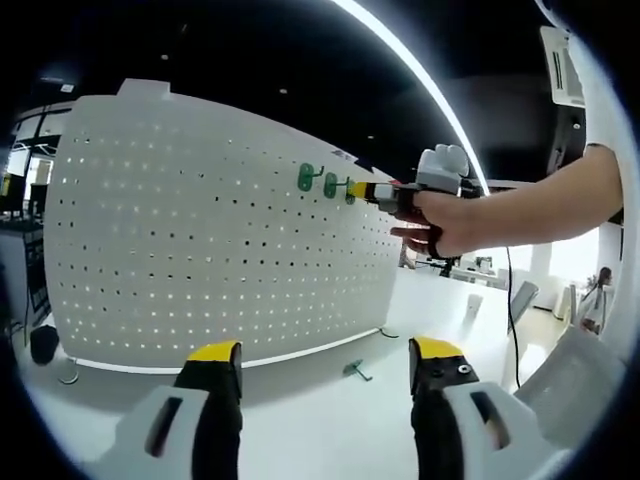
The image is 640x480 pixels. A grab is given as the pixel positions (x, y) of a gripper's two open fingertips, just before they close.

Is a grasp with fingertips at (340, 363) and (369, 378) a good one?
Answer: Yes

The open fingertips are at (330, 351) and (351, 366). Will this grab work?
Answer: No

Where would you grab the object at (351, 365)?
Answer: [[344, 363], [371, 376]]

